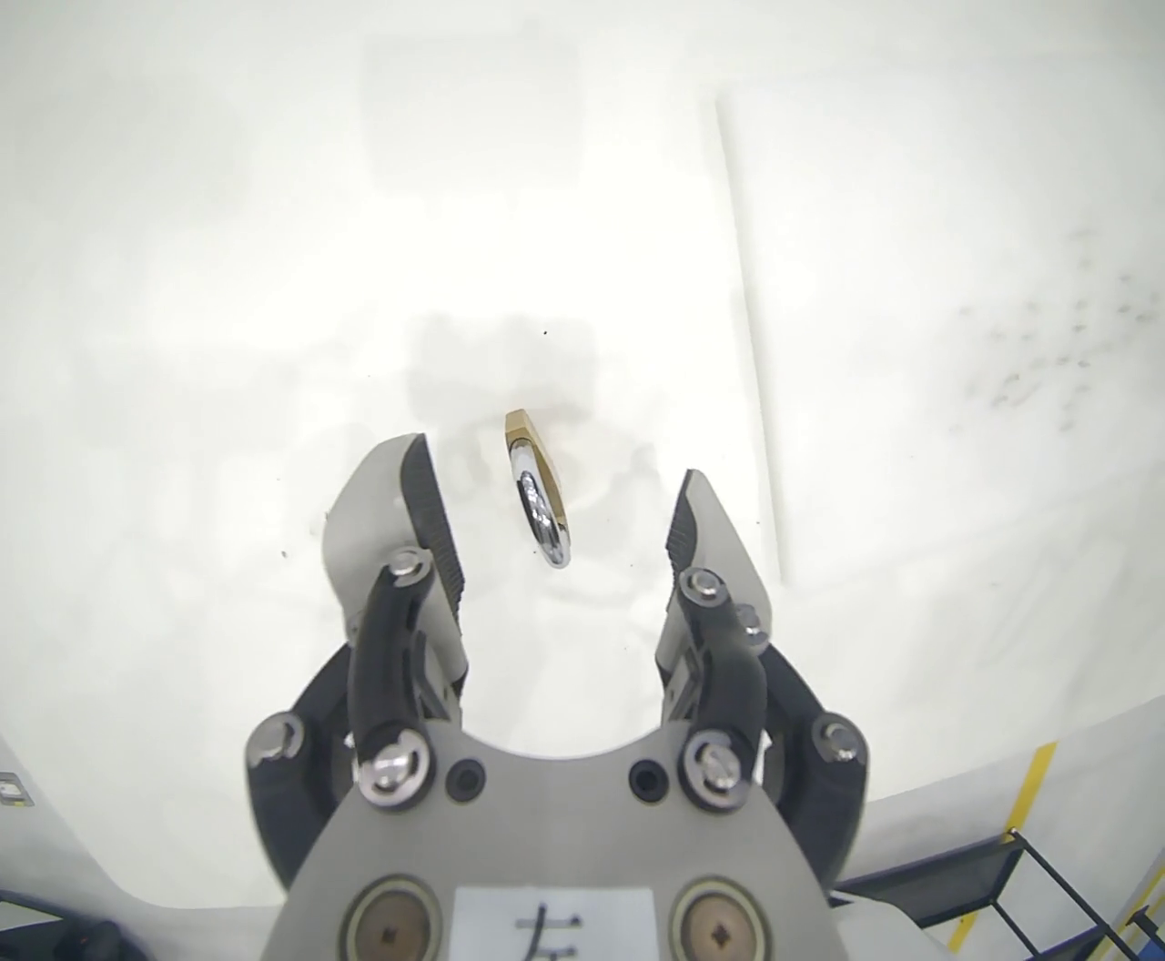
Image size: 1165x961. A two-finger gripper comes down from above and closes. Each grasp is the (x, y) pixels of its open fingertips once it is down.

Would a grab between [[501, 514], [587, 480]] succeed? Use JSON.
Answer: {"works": true}

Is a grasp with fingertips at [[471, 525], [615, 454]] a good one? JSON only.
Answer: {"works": true}

